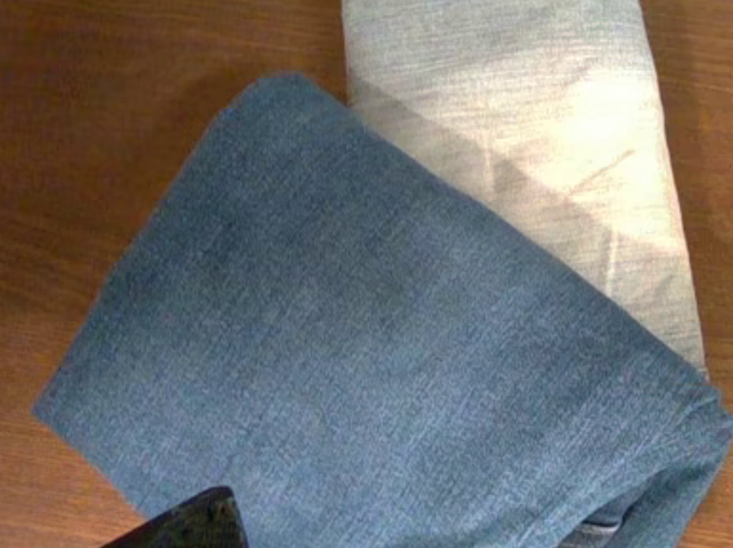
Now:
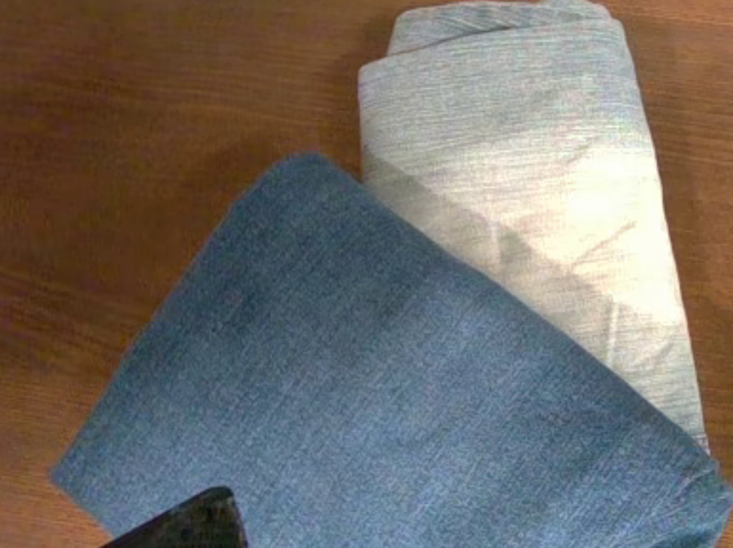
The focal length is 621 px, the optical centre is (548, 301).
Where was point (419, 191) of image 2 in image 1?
[408, 116]
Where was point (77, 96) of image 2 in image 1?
[43, 20]
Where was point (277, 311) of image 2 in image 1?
[259, 238]
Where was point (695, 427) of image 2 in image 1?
[696, 360]
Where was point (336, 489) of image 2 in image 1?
[325, 422]
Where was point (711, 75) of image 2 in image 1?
out of view
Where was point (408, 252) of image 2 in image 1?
[396, 176]
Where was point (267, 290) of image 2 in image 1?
[248, 216]
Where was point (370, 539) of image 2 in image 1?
[362, 471]
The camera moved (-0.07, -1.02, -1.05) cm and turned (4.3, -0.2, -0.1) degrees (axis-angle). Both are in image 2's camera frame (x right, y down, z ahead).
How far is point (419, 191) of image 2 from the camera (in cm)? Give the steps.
Match in image 1: (408, 116)
Lens distortion: small
Corrected for the turn = (408, 116) rotated by (-4.3, 0.2, 0.1) degrees = (413, 166)
Shift in y = 166 - 191 = -25 px
Pixels from centre = 166 - 301 = -135 px
Depth = (focal length * move down - pixels from centre * move ahead) / shift = (621 * (-1.02) - (-135) * (-1.05)) / (-25) = (-633.42 - 141.75) / (-25) = -775.17 / (-25) = 31.0 cm
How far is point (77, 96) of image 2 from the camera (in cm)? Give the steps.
Match in image 1: (43, 20)
Lens distortion: too large to triangulate
Depth ~ 39.2 cm
